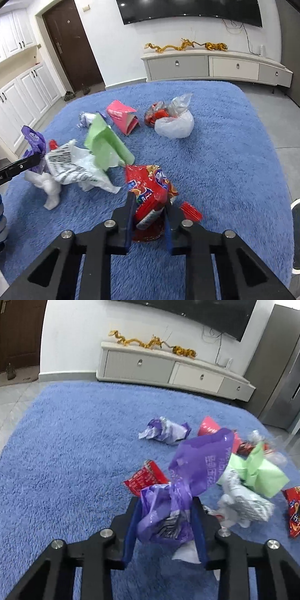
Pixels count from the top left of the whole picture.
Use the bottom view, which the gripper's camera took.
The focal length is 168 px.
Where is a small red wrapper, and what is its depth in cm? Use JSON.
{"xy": [144, 479], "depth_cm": 16.6}
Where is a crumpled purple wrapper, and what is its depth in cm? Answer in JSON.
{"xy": [165, 431], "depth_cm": 23.3}
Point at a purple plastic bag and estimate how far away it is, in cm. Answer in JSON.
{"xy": [195, 464], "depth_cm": 11.2}
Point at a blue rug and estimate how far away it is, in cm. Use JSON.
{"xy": [59, 442], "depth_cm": 19.5}
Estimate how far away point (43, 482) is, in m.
0.150
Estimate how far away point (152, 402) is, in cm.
33.2
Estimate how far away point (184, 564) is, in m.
0.135
